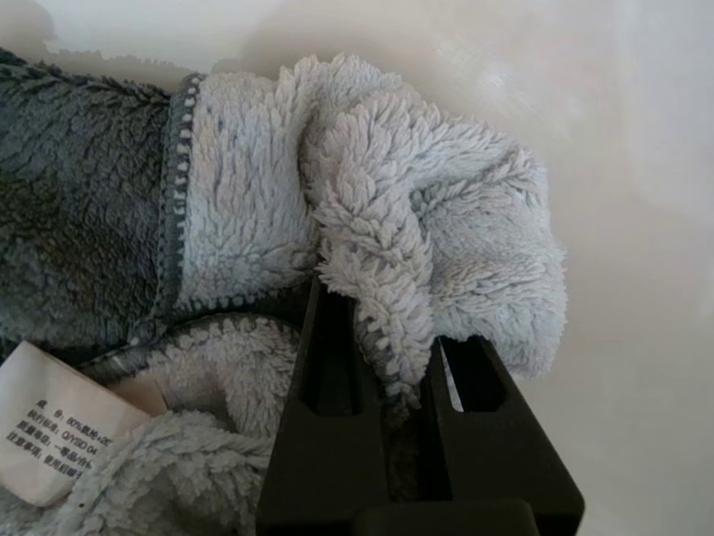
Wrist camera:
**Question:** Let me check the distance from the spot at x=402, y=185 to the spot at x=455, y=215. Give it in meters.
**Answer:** It comes to 0.014 m.

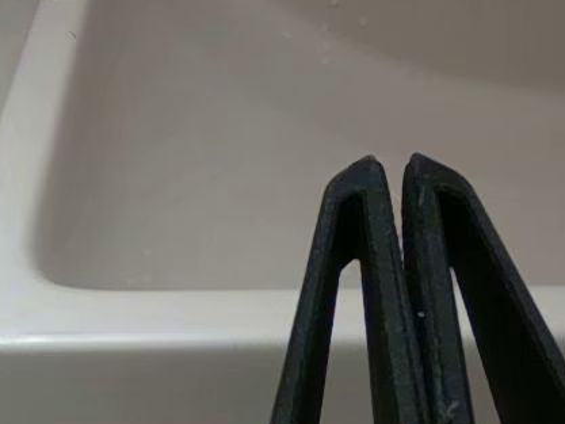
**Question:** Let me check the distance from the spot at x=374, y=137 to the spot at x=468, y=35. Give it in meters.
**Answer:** It comes to 0.098 m.

